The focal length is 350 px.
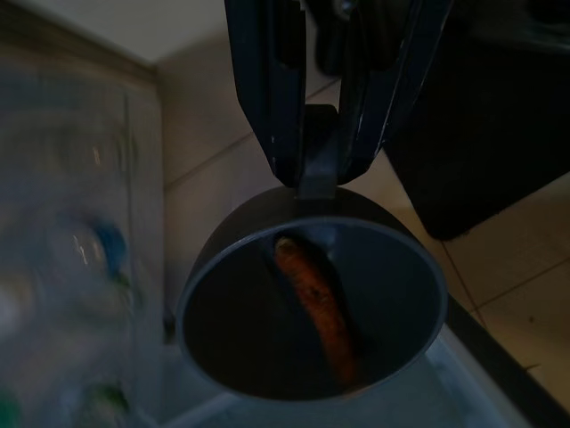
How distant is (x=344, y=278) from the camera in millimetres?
188

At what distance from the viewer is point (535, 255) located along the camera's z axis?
0.793 metres

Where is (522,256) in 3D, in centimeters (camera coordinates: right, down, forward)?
(53.7, 8.2, 79.3)

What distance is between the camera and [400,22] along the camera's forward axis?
6.7 cm

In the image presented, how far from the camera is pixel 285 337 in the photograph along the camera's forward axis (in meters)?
0.187

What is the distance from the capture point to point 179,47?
62.2cm

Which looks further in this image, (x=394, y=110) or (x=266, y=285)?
(x=266, y=285)

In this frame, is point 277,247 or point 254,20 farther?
point 277,247

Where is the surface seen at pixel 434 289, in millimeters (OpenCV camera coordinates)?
(54, 25, 127)

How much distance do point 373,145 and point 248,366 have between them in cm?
12.5

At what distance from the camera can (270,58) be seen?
0.066 metres

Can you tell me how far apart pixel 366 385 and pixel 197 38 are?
63.6 centimetres

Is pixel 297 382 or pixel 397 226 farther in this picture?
pixel 297 382

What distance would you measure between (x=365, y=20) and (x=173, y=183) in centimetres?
68.0

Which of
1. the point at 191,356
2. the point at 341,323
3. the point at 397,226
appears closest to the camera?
the point at 397,226

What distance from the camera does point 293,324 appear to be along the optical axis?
0.629ft

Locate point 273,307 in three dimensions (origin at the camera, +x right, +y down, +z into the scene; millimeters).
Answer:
(-6, 47, 191)

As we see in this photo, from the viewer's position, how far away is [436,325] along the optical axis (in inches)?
5.14

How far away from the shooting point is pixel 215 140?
684 mm

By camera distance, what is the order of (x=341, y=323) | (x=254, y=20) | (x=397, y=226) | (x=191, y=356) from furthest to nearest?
(x=341, y=323), (x=191, y=356), (x=397, y=226), (x=254, y=20)

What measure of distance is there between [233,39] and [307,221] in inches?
1.81

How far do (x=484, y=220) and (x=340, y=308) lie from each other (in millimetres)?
697

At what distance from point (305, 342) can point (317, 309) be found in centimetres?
3.2
